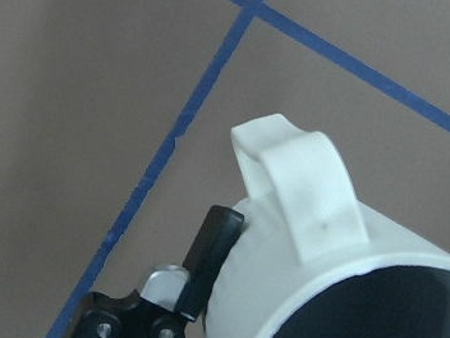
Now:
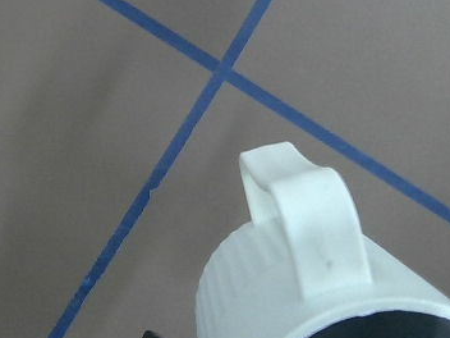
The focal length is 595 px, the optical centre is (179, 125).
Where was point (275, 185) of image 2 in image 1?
moved
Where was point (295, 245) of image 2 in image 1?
moved
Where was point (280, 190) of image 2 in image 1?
moved
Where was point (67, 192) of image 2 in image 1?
[15, 9]
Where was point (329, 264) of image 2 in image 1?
moved
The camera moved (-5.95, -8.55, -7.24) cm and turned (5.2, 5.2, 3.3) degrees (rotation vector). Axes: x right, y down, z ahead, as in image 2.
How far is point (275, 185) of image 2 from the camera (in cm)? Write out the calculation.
In image 1: it moved, so can't triangulate
Depth by eye ≈ 17.1 cm
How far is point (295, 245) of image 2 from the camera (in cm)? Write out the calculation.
In image 1: it moved, so can't triangulate
Depth by eye ≈ 16.4 cm
